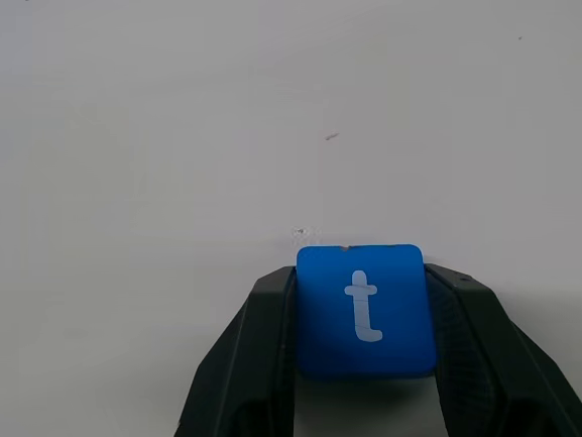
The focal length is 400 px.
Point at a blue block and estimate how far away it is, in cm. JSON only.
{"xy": [364, 327], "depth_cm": 8.7}
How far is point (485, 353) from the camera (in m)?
0.06
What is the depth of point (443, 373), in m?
0.08
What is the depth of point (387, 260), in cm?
9.4
